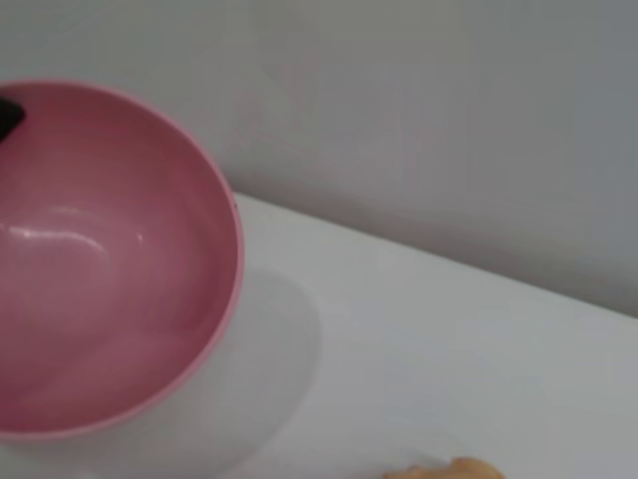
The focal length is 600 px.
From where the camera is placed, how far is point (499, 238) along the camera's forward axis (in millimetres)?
431

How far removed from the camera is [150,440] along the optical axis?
13.20 inches

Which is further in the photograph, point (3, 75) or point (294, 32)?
point (3, 75)

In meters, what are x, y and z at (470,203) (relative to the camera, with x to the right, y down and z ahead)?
(0.100, -0.026, 0.420)

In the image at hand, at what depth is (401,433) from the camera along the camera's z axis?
0.340 m

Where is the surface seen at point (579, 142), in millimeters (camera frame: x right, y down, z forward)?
(149, -58, 357)

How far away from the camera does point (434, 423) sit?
34.5 cm

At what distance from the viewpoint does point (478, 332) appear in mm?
395

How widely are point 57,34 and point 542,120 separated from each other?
1.196 ft

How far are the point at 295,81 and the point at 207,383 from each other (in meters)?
0.206

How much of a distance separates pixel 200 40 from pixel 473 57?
188mm

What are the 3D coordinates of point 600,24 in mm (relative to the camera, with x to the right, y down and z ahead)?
(141, -111, 312)

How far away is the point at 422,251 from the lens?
0.452m

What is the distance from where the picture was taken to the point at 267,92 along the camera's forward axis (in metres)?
0.428

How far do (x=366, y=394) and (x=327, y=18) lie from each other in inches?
9.01

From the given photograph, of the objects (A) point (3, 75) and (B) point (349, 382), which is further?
(A) point (3, 75)

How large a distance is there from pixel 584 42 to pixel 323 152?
0.619ft

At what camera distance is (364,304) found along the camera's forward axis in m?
0.412

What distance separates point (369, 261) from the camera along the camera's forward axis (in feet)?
1.452

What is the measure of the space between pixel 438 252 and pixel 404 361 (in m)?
0.116
